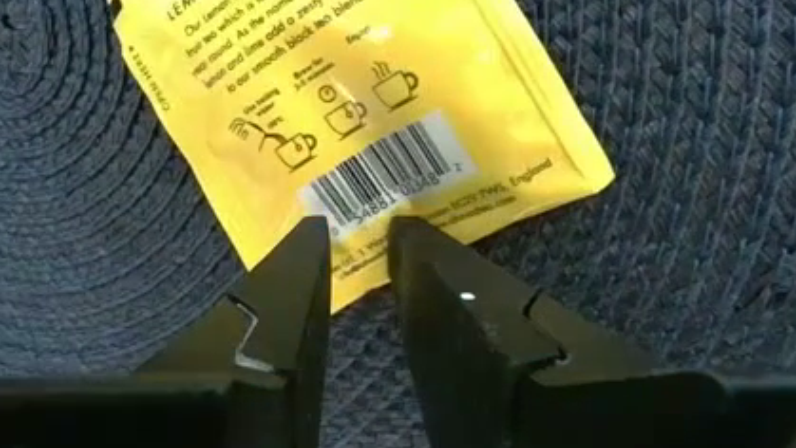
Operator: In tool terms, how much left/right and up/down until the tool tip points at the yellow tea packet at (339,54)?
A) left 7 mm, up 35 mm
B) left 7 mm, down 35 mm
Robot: A) left 7 mm, up 35 mm
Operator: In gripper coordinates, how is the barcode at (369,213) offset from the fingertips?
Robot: left 2 mm, up 10 mm, back 4 mm
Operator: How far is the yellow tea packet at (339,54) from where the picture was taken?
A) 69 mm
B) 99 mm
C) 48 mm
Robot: B) 99 mm
